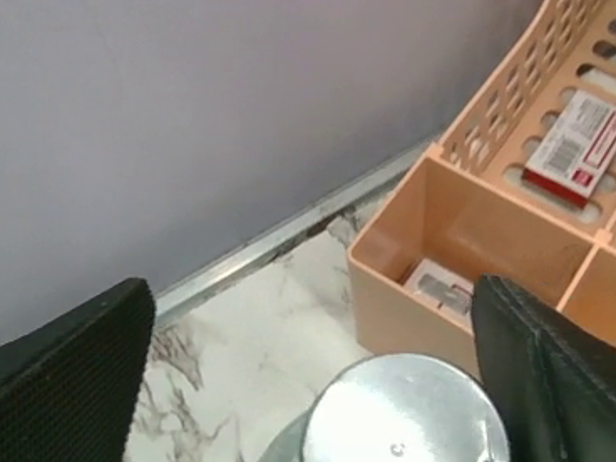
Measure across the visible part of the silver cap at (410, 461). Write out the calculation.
True size ~ 3.1 cm
Edge pixels: (302, 461), (509, 461)
Size in the image = 509 - 302 = 207 px
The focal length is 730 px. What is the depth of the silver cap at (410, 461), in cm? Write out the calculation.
Depth = focal length * true size / size in the image = 730 * 3.1 / 207 = 10.9 cm
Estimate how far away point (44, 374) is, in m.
0.10
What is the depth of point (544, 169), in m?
0.40
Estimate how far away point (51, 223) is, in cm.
34.1
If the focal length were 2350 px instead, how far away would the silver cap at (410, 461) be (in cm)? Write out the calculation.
Depth = focal length * true size / size in the image = 2350 * 3.1 / 207 = 35.2 cm
